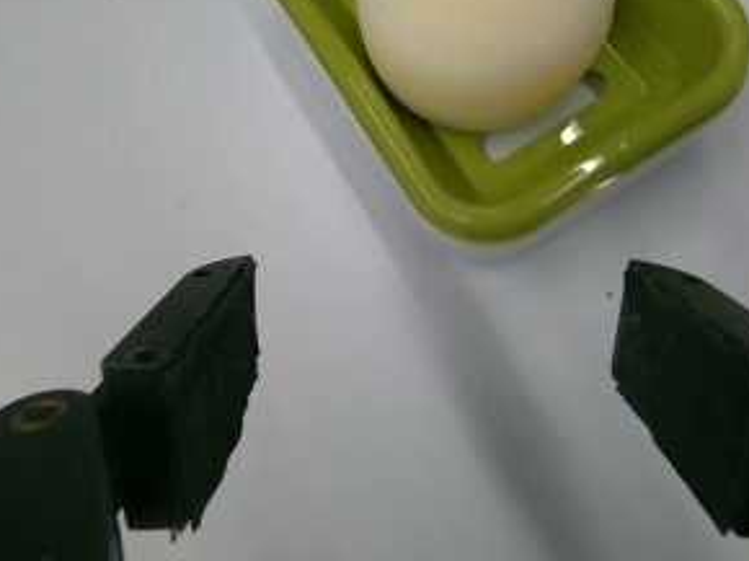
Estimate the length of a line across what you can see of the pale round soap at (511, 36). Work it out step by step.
Real size ≈ 6.0 cm
Opposite edges: (362, 36), (603, 36)
Apparent size = 603 − 362 = 241 px
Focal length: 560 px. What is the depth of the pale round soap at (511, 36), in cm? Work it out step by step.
Distance = focal length × real size ÷ apparent size = 560 × 6.0 ÷ 241 = 13.9 cm
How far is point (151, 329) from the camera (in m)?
0.071
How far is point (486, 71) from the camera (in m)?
0.136
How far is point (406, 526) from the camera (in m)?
0.154
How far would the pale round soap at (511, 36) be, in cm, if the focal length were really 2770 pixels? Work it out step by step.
Distance = focal length × real size ÷ apparent size = 2770 × 6.0 ÷ 241 = 69.0 cm
